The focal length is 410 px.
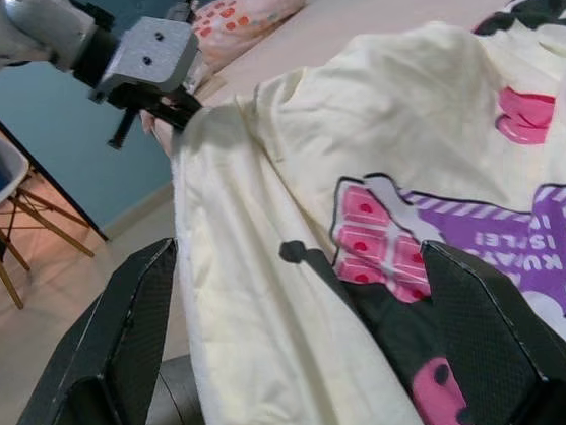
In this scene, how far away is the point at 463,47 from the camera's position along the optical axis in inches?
13.42

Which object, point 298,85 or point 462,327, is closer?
point 462,327

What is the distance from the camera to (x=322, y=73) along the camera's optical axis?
343mm

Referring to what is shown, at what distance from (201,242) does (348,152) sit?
4.88 inches

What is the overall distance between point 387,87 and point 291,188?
10.6cm

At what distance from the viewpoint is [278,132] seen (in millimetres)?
336

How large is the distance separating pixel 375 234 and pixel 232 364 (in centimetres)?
12.1

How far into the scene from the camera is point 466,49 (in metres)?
0.342

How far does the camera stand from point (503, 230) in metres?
0.253

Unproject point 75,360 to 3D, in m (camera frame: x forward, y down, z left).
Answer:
(0.068, 0.025, 0.035)

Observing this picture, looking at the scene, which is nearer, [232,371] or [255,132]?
[232,371]

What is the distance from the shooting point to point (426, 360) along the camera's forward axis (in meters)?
0.206

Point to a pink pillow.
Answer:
(247,6)

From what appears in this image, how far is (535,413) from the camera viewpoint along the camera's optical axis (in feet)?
0.231

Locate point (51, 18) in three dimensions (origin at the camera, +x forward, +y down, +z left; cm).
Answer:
(28.9, -14.2, 16.9)

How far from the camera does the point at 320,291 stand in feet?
0.805

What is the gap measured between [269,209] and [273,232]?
0.070ft

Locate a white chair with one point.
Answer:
[11, 160]

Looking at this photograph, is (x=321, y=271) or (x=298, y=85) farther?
(x=298, y=85)
